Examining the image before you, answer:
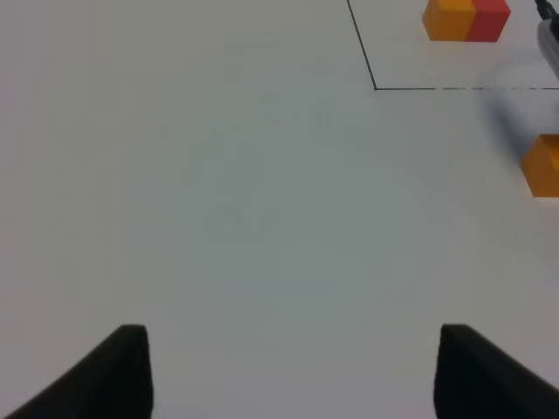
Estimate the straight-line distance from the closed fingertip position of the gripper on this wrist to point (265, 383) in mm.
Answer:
175

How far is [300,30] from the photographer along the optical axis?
484 mm

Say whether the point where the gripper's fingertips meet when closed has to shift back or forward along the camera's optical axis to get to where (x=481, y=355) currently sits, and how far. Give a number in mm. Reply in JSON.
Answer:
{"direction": "back", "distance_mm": 21}

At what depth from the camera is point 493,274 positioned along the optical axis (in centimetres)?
34.3

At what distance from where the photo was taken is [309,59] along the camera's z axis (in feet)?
1.517

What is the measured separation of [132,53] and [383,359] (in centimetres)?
31.8

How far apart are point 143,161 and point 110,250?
7.6 cm

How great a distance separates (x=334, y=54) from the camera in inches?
18.48

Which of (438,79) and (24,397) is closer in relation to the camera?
(24,397)

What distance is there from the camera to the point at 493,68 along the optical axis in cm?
47.5

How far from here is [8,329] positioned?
293 mm

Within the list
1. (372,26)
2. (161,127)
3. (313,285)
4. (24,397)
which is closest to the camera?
(24,397)

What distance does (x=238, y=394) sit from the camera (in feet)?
0.926

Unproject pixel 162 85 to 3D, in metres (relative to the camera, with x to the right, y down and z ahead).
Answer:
(-0.097, -0.102, 0.427)

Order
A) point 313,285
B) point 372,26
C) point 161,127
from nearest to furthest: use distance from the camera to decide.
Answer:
point 313,285, point 161,127, point 372,26

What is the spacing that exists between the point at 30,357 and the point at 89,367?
21.8cm

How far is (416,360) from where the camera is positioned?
0.303m

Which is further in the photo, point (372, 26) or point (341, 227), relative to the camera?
point (372, 26)

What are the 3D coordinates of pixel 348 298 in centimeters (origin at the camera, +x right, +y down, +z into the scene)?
(3.9, 5.2, 32.3)

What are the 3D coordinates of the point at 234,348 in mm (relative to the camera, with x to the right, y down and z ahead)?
(-28, 76, 298)

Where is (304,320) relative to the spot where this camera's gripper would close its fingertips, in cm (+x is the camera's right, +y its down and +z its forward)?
(0.8, 3.3, 18.8)

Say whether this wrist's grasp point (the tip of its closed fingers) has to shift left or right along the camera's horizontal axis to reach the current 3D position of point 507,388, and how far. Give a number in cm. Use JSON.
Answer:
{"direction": "right", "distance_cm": 3.5}

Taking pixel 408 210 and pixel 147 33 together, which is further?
pixel 147 33

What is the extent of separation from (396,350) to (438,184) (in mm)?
137

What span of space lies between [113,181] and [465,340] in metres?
0.302

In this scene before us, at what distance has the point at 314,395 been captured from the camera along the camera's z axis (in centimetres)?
28.5

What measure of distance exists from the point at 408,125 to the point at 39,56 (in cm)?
30.3
